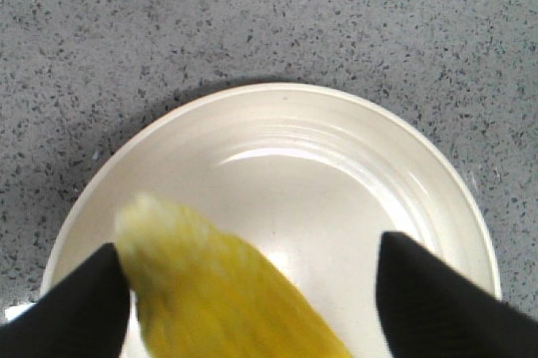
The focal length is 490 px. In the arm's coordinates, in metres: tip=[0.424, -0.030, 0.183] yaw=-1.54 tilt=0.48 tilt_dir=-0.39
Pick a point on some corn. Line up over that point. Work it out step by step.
Corn: pixel (237, 338)
Where the gripper would land: (243, 262)
Offset right in the picture ≈ -0.004 m
Offset up in the picture ≈ -0.017 m
Picture right, in the arm's axes = (cos(yaw), sin(yaw)) = (cos(-1.54), sin(-1.54)) = (0.031, -1.000)
Picture up, in the arm's axes = (-sin(yaw), cos(yaw)) = (1.000, 0.031)
Move = offset right * picture right + offset up * picture up = -0.004 * (0.031, -1.000) + (-0.017) * (1.000, 0.031) = (-0.017, 0.003) m
Goal = tip + move = (0.424, -0.030) + (-0.017, 0.003) = (0.407, -0.027) m
Distance to move = sqrt((-0.017)^2 + 0.003^2) = 0.017 m
Lined up before moving (within 0.02 m)? 0.017 < 0.02, so yes
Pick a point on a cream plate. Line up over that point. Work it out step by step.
Cream plate: pixel (305, 171)
Where the gripper would land: (243, 262)
Offset right in the picture ≈ 0.049 m
Offset up in the picture ≈ 0.025 m
Picture right, in the arm's axes = (cos(yaw), sin(yaw)) = (cos(-1.54), sin(-1.54)) = (0.031, -1.000)
Picture up, in the arm's axes = (-sin(yaw), cos(yaw)) = (1.000, 0.031)
Move = offset right * picture right + offset up * picture up = 0.049 * (0.031, -1.000) + 0.025 * (1.000, 0.031) = (0.027, -0.048) m
Goal = tip + move = (0.424, -0.030) + (0.027, -0.048) = (0.451, -0.078) m
Distance to move = sqrt(0.027^2 + (-0.048)^2) = 0.055 m
Lined up before moving (within 0.02 m)? 0.055 >= 0.02, so no
